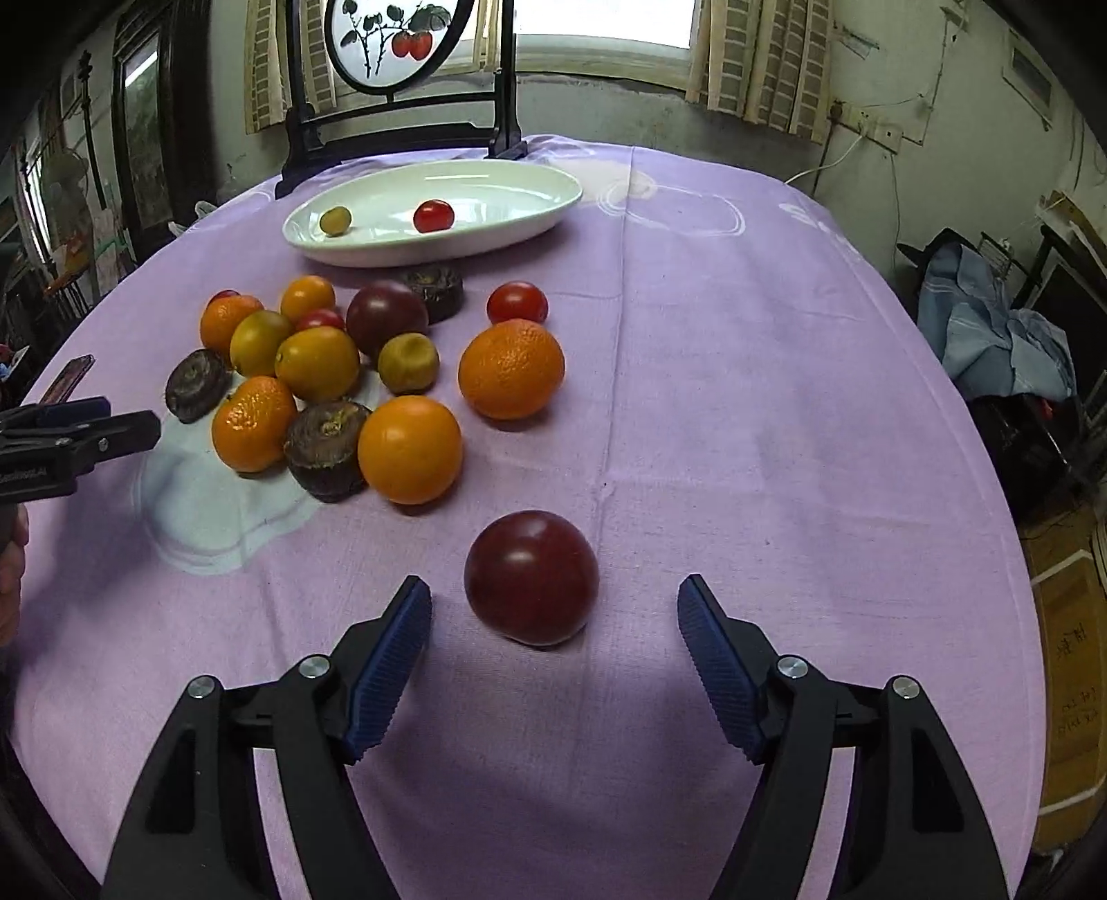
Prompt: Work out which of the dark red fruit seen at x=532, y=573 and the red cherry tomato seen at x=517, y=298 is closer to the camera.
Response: The dark red fruit.

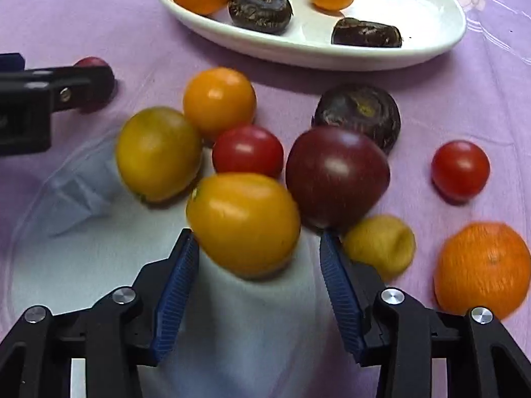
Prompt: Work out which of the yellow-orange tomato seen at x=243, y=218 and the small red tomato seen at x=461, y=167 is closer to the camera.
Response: The yellow-orange tomato.

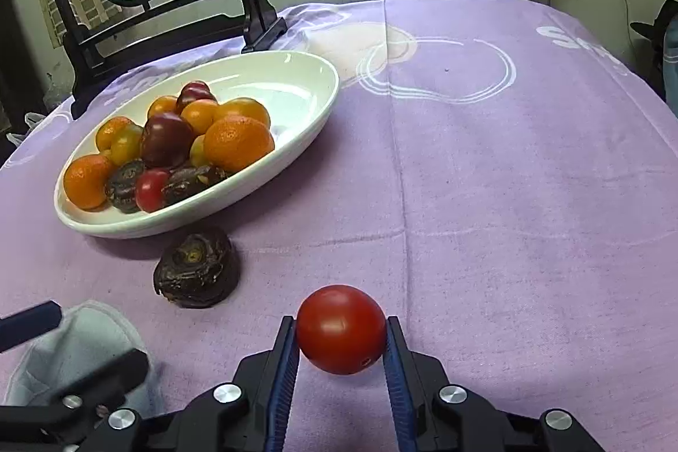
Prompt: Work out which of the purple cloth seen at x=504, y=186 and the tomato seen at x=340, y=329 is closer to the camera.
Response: The tomato.

